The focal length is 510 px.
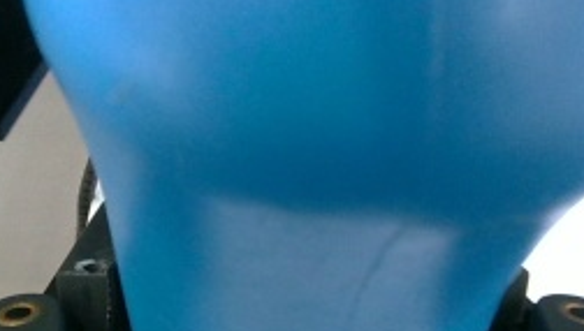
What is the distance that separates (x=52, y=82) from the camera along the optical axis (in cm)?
153.6

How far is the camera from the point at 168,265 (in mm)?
53

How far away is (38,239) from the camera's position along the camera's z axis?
110.6cm

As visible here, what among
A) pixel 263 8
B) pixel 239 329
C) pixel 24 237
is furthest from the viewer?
pixel 24 237

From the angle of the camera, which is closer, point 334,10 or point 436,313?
point 334,10

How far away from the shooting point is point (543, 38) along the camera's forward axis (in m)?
0.041

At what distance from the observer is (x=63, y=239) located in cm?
111.5

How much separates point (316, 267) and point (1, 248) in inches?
48.92

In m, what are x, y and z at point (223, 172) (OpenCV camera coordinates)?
(-0.006, 0.001, 0.041)

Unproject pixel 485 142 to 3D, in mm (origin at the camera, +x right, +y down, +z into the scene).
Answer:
(15, -2, 42)

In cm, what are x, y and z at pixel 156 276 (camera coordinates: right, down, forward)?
(-1.5, 1.3, 5.5)

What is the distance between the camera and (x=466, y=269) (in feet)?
0.173

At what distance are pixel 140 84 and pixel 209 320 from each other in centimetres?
3.0

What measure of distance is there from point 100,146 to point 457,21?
32 millimetres

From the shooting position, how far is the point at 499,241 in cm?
5.1

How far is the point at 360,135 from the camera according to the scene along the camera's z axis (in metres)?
0.040

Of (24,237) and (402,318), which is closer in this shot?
(402,318)

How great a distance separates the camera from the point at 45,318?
0.211 ft

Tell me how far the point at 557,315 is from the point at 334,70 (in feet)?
0.186

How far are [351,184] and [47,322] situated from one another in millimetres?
48

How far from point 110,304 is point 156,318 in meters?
0.015

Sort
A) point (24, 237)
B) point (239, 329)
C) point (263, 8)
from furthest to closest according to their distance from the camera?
point (24, 237) > point (239, 329) > point (263, 8)

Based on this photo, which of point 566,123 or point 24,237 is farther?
point 24,237
